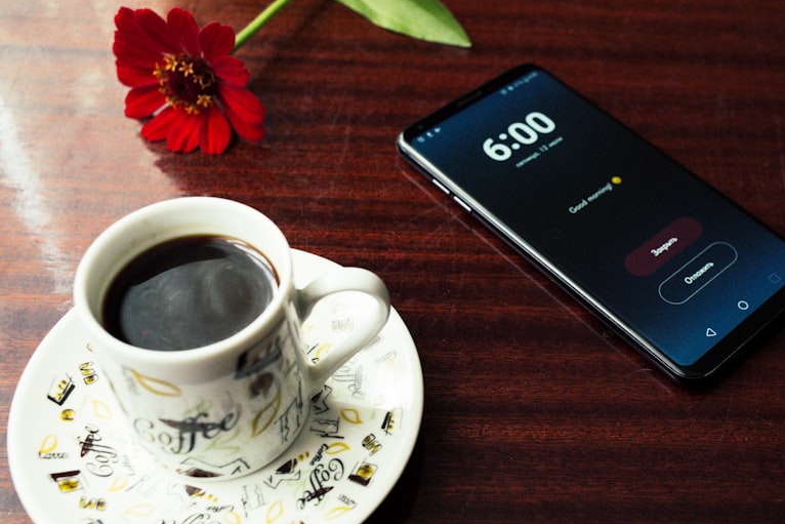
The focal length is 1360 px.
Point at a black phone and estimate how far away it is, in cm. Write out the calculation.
Pixel: (613, 220)
Edge pixels: (441, 110), (770, 322)
Span in pixels = sqrt((770 - 441)**2 + (322 - 110)**2) = 391 px
True span ~ 14.1 cm
Depth = focal length * true span / span in pixels = 1360 * 14.1 / 391 = 49.0 cm
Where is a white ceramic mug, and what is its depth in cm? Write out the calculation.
Pixel: (234, 369)
Edge pixels: (92, 243), (307, 412)
Span in pixels = sqrt((307 - 92)**2 + (412 - 243)**2) = 273 px
True span ~ 8.0 cm
Depth = focal length * true span / span in pixels = 1360 * 8.0 / 273 = 39.9 cm
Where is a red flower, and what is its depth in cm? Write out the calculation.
Pixel: (184, 80)
Edge pixels: (118, 11), (251, 140)
Span in pixels = sqrt((251 - 118)**2 + (140 - 11)**2) = 185 px
True span ~ 6.8 cm
Depth = focal length * true span / span in pixels = 1360 * 6.8 / 185 = 50.0 cm
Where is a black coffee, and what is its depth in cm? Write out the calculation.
Pixel: (188, 293)
Edge pixels: (104, 316), (274, 271)
Span in pixels = sqrt((274 - 104)**2 + (316 - 271)**2) = 176 px
True span ~ 5.2 cm
Depth = focal length * true span / span in pixels = 1360 * 5.2 / 176 = 40.2 cm
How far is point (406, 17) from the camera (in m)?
0.564
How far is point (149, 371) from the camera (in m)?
0.376
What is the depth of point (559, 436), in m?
0.440
